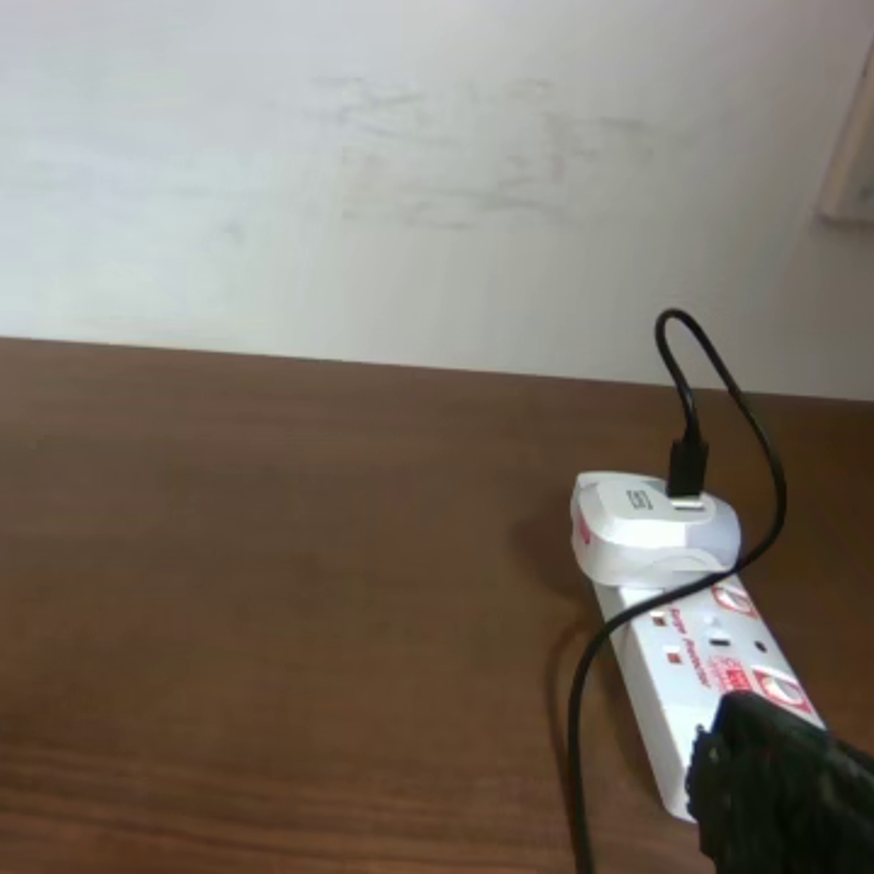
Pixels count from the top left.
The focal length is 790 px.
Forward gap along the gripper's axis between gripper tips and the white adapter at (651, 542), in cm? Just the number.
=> 22.4
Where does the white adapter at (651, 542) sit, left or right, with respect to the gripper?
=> right
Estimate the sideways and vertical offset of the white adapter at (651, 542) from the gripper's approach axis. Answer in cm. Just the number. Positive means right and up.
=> [13.7, -11.5]
